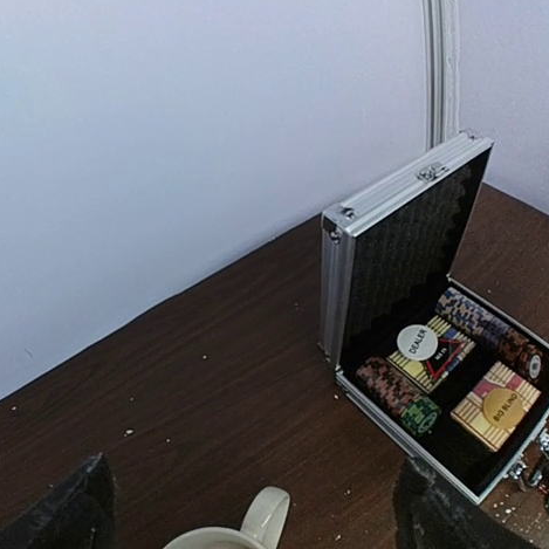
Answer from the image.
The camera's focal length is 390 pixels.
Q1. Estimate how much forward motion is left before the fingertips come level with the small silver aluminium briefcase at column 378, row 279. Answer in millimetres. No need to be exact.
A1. 276 millimeters

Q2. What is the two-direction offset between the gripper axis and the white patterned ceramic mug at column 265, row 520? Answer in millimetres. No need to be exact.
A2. Right by 8 millimeters, down by 162 millimeters

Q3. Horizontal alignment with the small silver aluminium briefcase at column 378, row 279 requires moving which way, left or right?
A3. Right

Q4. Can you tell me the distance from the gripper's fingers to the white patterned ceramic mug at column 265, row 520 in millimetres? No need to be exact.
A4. 183 millimeters

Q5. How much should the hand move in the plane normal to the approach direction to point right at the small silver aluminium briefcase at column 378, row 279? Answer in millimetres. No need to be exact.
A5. Right by 121 millimeters, down by 65 millimeters

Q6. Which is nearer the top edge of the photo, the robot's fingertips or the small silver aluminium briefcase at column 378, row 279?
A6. The small silver aluminium briefcase at column 378, row 279

